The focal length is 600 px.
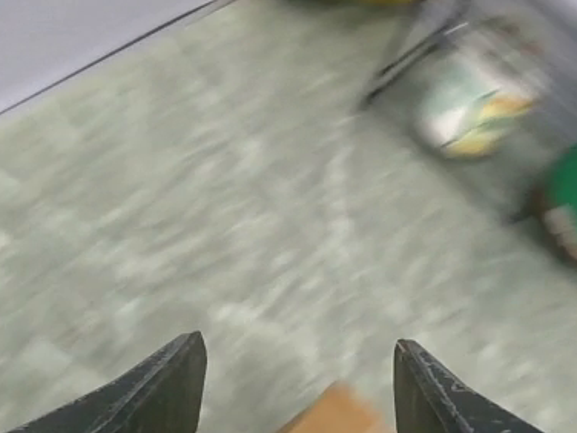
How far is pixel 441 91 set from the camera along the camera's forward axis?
2.128 ft

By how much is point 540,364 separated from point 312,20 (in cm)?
48.1

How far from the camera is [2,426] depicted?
390 mm

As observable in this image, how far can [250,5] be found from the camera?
0.736m

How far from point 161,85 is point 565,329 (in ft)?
1.563

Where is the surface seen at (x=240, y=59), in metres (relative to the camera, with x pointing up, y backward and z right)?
(0.169, -0.676, -0.051)

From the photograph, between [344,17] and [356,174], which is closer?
[356,174]

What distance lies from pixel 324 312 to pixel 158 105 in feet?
0.848

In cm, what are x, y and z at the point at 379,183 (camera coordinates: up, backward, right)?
(3.4, -63.2, 9.6)

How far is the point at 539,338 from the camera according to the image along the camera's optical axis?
576 millimetres

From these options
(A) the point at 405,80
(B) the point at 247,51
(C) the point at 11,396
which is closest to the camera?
(C) the point at 11,396

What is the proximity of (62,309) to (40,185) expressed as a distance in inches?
4.55

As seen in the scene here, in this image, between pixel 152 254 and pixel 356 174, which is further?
pixel 356 174

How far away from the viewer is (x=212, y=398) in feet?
1.451

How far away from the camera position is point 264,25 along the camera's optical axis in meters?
0.723

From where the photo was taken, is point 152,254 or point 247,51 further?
point 247,51

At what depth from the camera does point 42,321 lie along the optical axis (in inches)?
17.29

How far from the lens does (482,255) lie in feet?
2.026

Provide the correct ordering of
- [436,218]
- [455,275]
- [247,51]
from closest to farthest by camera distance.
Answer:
[455,275] < [436,218] < [247,51]

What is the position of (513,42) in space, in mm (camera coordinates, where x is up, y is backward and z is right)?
(220, -773, 287)

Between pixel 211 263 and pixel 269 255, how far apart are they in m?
0.054

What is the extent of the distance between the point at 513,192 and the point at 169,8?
16.80 inches

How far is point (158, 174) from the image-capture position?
1.807ft
